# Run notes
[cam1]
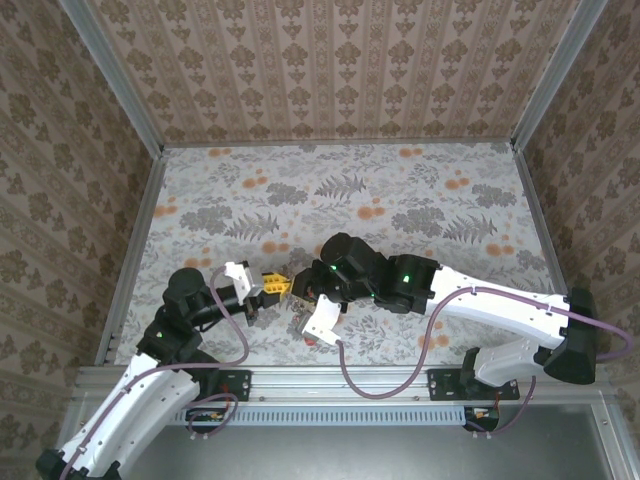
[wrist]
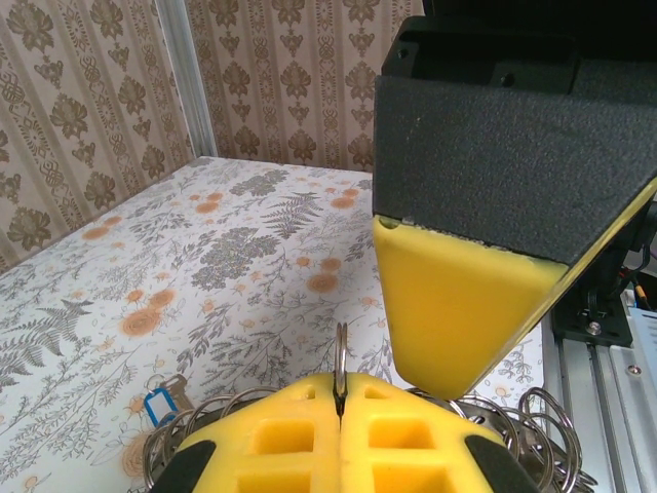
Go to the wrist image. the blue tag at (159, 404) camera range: 37cm
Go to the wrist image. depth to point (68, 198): 68cm
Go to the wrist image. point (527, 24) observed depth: 8cm
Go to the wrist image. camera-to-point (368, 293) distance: 49cm
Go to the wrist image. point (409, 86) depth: 8cm
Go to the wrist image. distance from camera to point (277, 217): 66cm
